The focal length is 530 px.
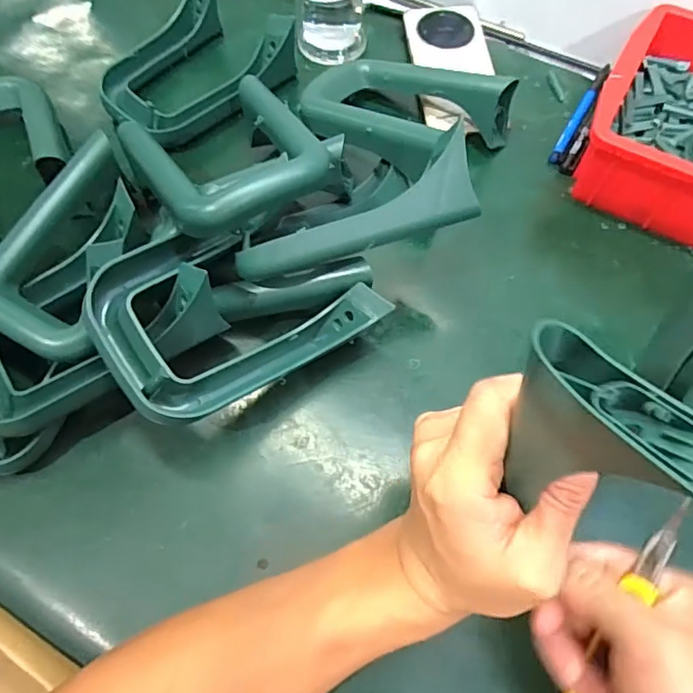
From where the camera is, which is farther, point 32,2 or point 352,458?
point 32,2

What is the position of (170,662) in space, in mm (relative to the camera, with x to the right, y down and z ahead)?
(-81, 145, 245)

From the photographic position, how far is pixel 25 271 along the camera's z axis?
36.2 cm

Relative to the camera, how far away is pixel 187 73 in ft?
1.677

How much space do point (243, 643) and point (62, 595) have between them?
0.139 m

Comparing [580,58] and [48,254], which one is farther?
[580,58]

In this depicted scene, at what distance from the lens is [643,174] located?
395mm

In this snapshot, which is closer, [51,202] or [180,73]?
[51,202]

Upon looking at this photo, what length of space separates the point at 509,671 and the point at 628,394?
0.216 metres

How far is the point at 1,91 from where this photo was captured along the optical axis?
0.440m

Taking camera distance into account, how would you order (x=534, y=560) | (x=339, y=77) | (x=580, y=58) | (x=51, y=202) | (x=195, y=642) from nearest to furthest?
(x=534, y=560) < (x=195, y=642) < (x=51, y=202) < (x=339, y=77) < (x=580, y=58)

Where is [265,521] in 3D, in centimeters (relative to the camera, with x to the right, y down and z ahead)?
(-5.1, 11.0, 33.3)

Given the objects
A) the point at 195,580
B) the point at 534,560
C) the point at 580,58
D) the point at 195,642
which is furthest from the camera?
the point at 580,58

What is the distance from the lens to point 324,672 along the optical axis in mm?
242

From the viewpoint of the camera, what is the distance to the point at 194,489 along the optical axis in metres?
0.339

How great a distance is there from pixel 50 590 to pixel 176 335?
0.170 meters

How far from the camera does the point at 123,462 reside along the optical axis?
0.346 metres

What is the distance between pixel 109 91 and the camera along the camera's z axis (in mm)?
460

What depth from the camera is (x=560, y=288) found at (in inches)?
16.20

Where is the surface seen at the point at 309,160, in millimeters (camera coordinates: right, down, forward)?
(-24, -120, 334)

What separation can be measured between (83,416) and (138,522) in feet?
0.268

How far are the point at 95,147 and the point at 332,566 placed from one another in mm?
333

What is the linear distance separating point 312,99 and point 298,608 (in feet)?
1.247
